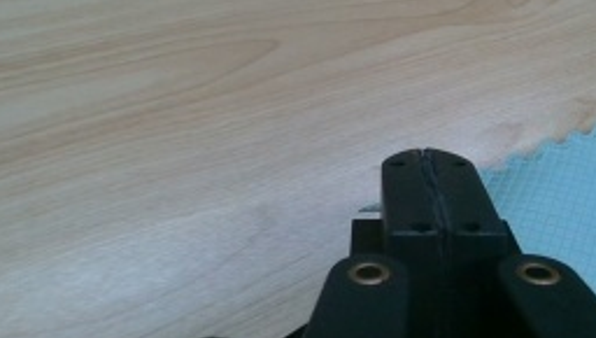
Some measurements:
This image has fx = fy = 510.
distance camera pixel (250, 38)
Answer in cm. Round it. Around 18 cm
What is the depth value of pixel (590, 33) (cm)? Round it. Around 19 cm
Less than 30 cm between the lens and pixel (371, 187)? Yes
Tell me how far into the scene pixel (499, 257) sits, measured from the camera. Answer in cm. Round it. Around 8 cm
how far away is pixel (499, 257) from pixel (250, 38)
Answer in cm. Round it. Around 13 cm
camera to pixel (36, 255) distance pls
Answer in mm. Around 145 mm
